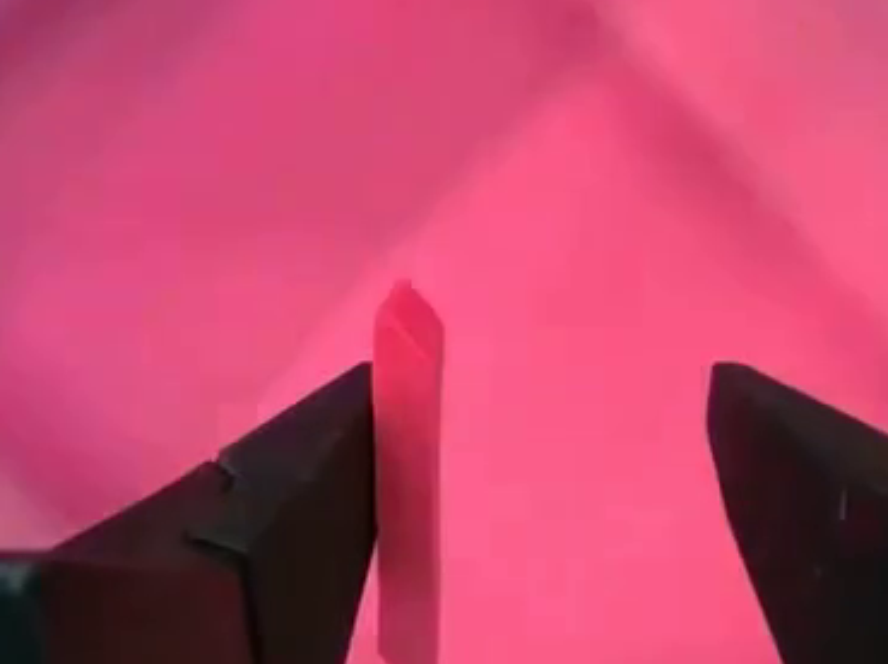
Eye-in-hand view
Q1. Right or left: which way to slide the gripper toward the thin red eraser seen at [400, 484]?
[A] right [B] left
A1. B

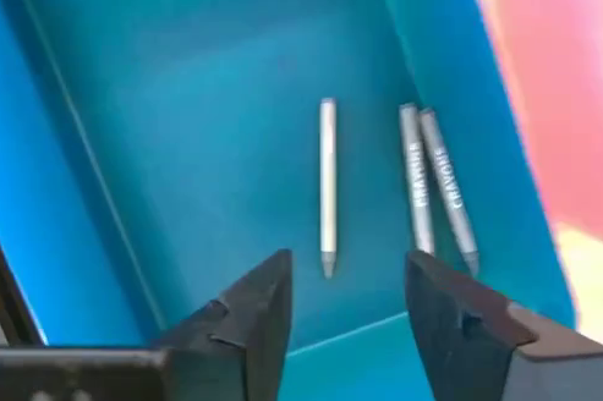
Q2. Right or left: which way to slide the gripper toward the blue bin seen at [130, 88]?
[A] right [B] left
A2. B

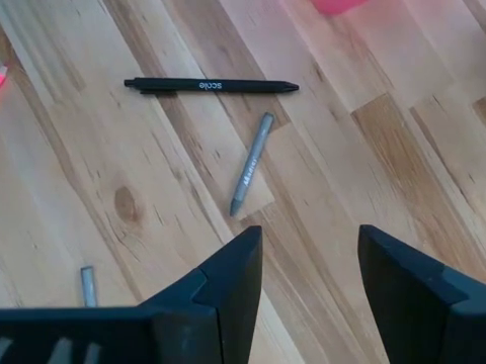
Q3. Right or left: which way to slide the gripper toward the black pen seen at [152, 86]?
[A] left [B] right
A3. A

